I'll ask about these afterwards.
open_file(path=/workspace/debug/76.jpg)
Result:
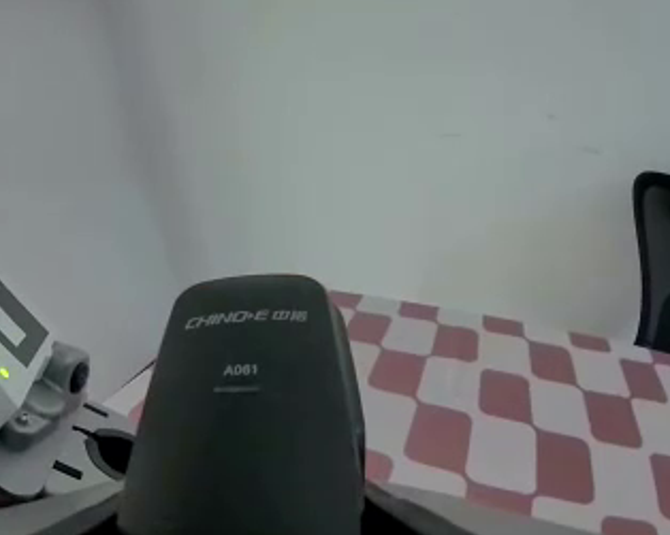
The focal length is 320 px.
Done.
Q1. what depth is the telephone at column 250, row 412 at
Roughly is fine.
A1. 73 millimetres

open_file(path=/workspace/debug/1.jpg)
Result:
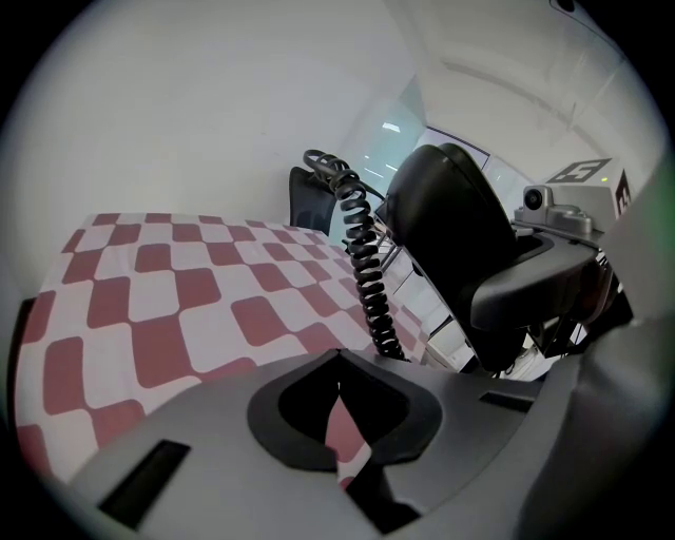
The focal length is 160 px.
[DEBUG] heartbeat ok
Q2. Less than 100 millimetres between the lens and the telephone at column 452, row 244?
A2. yes

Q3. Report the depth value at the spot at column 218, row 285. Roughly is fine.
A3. 226 millimetres

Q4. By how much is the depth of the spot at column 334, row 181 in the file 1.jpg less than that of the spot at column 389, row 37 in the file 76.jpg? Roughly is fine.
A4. 779 millimetres

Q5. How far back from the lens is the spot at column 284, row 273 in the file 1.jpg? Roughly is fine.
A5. 341 millimetres

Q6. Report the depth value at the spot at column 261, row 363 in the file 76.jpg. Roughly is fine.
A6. 82 millimetres

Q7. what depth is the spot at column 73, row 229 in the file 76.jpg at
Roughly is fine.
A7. 1001 millimetres

